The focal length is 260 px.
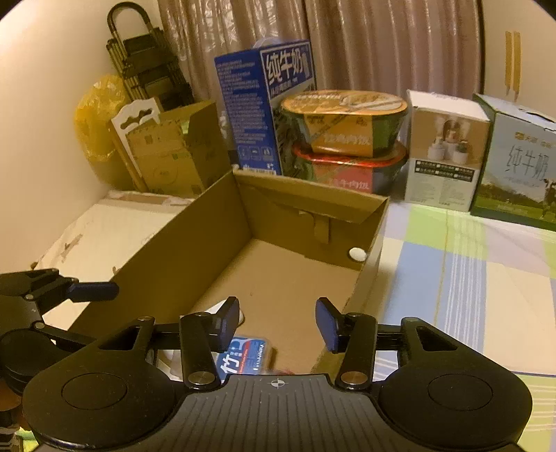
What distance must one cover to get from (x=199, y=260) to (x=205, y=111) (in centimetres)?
90.1

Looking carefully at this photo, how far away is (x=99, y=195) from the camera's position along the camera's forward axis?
1.32m

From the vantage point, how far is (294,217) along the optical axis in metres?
0.34

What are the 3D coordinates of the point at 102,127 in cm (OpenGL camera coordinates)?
(-90.7, 58.3, -102.0)

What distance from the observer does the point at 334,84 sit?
1.14 m

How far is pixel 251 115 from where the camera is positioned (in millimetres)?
410

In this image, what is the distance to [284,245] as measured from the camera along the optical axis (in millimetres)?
390

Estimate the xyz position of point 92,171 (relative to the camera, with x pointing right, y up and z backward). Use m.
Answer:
(-1.119, 0.413, -1.235)

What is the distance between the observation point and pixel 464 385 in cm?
4.5

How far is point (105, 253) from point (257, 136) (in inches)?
35.34

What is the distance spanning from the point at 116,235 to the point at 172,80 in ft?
3.87

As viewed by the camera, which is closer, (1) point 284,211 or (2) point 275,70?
(1) point 284,211

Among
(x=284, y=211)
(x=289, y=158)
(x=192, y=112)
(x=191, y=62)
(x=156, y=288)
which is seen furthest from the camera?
(x=191, y=62)

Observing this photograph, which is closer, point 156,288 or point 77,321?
point 77,321

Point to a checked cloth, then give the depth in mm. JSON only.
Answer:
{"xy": [468, 278], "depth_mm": 296}

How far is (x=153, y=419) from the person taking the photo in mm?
40

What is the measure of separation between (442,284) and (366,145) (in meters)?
0.23

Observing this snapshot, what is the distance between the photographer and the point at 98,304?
21.3cm
